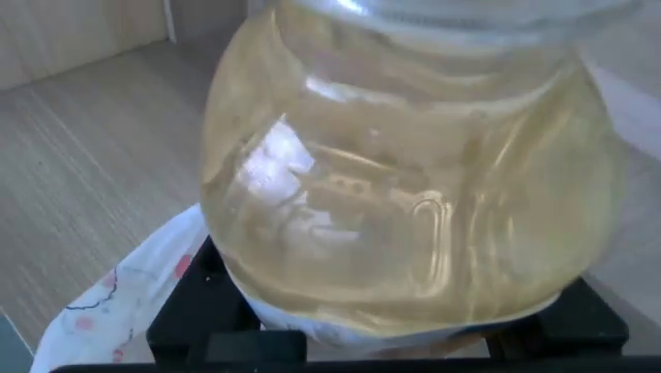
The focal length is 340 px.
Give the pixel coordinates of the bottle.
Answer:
(415, 177)

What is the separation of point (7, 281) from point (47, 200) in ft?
0.281

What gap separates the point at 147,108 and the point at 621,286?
64.7 centimetres

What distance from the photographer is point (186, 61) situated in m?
0.511

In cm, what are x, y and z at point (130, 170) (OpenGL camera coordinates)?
(-23.2, 1.9, -38.7)

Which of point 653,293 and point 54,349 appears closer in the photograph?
point 54,349

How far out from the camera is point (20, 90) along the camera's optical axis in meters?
0.418

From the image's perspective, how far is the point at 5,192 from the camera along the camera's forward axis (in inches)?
13.52

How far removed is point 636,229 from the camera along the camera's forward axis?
367mm

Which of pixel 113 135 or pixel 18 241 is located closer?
pixel 18 241

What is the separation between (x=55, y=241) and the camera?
1.072 feet

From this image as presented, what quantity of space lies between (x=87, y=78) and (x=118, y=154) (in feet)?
0.482

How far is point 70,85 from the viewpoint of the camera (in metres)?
0.440

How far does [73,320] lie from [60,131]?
253mm

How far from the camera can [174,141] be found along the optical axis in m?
0.423

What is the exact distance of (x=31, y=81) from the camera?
43.0 centimetres

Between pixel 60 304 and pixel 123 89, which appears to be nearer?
pixel 60 304

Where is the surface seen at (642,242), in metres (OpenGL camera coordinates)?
(0.347, -0.063, -0.370)
